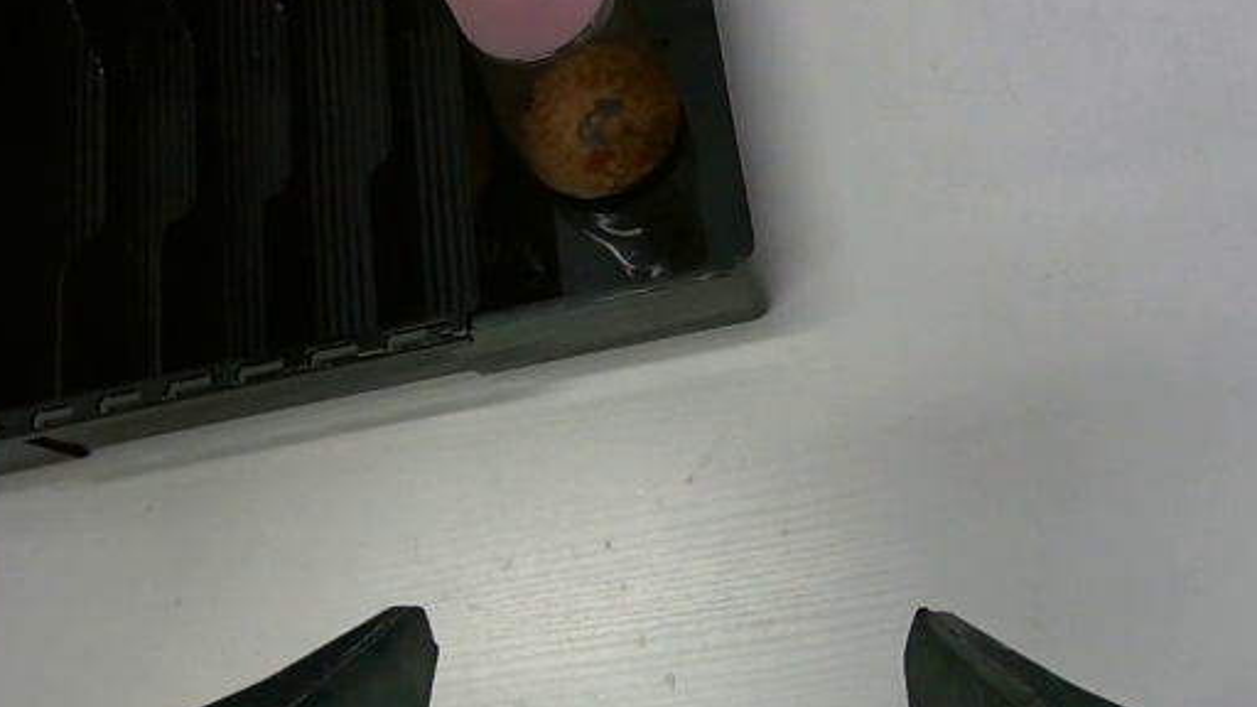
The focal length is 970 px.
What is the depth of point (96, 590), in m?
0.37
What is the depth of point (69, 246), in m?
0.40
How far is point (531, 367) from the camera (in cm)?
35.3
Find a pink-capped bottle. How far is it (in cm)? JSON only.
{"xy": [583, 92], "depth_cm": 31.0}
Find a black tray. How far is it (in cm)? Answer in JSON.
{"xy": [207, 185], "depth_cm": 38.1}
